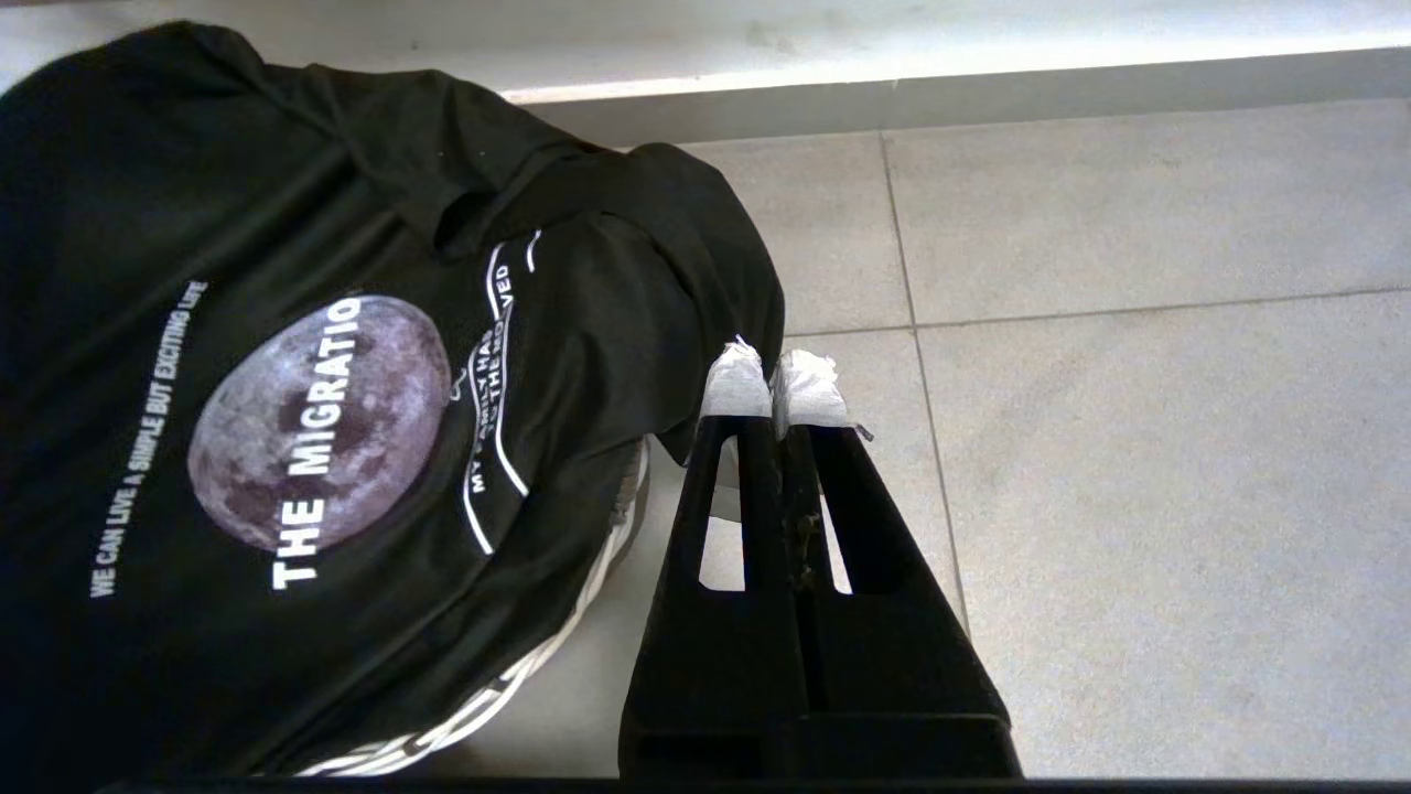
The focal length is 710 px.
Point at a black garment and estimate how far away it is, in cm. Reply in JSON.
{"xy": [287, 229], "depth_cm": 36.6}
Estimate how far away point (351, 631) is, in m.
0.286
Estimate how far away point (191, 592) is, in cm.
30.2
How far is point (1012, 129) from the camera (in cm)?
74.5
